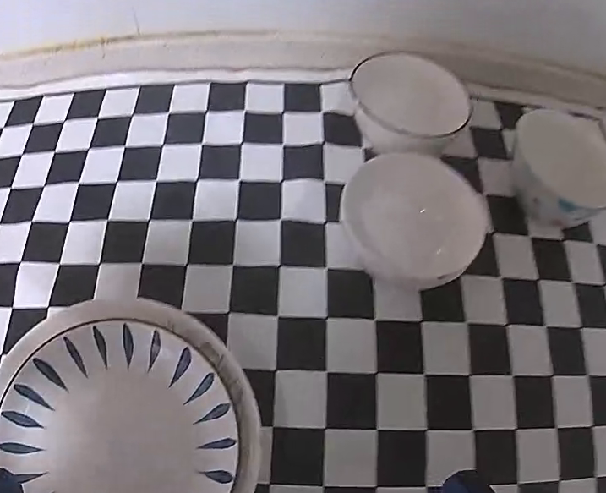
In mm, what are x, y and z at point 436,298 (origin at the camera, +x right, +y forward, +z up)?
(116, 442, -43)

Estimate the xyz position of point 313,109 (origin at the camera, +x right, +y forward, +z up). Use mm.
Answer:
(14, 543, 145)

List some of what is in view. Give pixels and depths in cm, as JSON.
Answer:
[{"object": "larger white plate", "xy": [244, 455], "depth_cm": 32.6}, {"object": "blue-leaf-patterned plate", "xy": [119, 441], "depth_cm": 34.9}, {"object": "checkered mat", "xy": [402, 429], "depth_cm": 38.6}]

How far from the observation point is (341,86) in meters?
0.562

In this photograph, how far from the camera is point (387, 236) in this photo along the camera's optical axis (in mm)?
414

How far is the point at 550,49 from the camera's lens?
1.744ft

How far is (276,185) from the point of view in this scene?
49.1cm

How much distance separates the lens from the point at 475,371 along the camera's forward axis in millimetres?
412

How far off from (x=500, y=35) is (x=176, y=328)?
1.523 ft

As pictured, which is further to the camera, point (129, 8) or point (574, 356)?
point (129, 8)

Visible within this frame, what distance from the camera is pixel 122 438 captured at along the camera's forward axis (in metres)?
0.350

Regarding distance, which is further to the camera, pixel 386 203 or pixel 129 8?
pixel 129 8

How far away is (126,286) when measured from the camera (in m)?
0.435

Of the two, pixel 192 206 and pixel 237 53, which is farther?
pixel 237 53

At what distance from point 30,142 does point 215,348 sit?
34.4cm

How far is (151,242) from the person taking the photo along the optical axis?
457 mm

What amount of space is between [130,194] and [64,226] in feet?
0.232

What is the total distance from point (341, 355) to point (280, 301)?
6.8 cm
